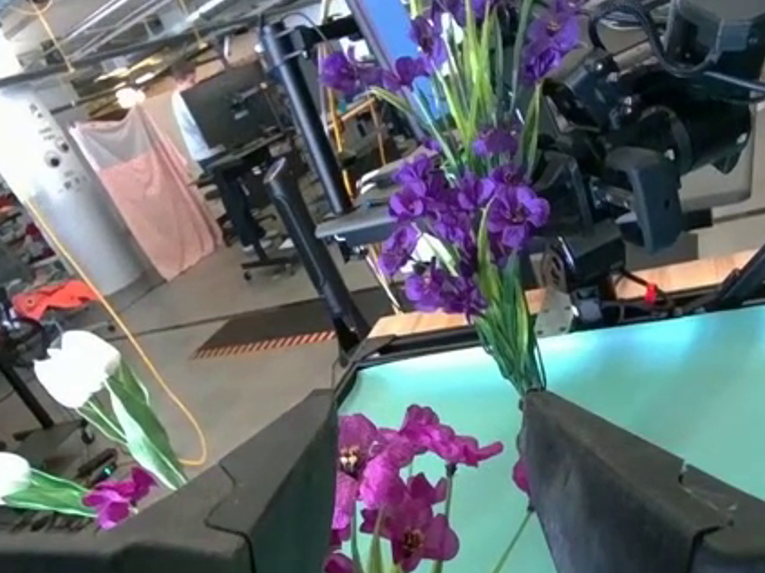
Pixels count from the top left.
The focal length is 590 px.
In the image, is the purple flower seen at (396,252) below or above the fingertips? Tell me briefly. The purple flower seen at (396,252) appears above the fingertips in the image.
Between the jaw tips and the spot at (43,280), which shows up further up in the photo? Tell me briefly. The spot at (43,280) is further up in the photo.
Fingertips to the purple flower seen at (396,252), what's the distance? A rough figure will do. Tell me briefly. The purple flower seen at (396,252) is 11 inches away.
